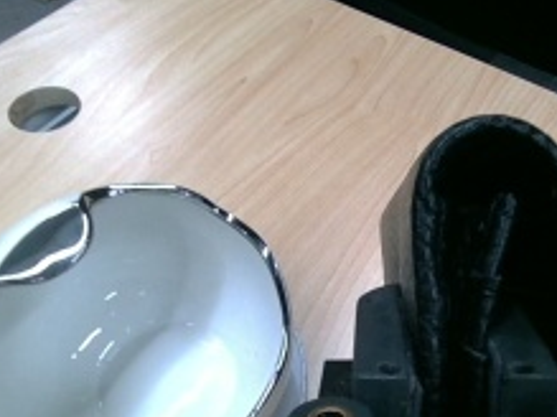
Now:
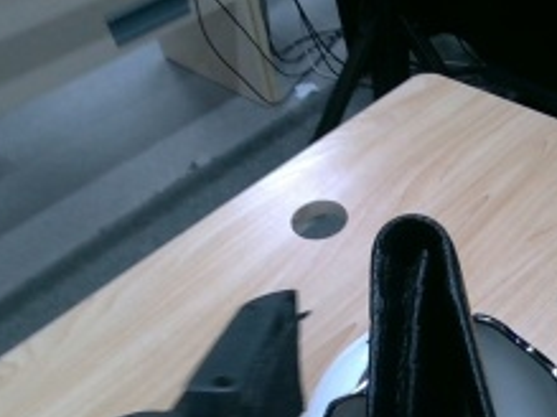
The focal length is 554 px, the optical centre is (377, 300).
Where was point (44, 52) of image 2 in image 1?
out of view
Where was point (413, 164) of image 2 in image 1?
[161, 44]
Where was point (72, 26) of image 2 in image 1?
out of view
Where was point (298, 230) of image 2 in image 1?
[18, 121]
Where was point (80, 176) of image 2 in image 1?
out of view
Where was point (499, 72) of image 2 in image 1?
out of view
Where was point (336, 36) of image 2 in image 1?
out of view
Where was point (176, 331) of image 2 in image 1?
out of view
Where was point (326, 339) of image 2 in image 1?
hidden
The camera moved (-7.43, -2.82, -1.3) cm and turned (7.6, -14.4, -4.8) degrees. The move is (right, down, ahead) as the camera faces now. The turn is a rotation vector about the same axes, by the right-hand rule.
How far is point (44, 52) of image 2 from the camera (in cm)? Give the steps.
In image 1: out of view, so can't triangulate
Depth ≈ 112.1 cm
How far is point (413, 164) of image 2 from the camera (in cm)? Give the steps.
In image 1: (161, 44)
Lens distortion: small
Without the rotation = (161, 44) rotated by (-7.6, 14.4, 4.8) degrees = (333, 130)
Parallax in x = 333 − 413 = -80 px
Pixels from centre = 333 − 377 = -44 px
Depth = (focal length × move right − pixels from centre × move ahead) / parallax = (554 × (-7.43) − (-44) × (-1.3)) / (-80) = (-4116.22 − 57.2) / (-80) = -4173.42 / (-80) = 52.2 cm
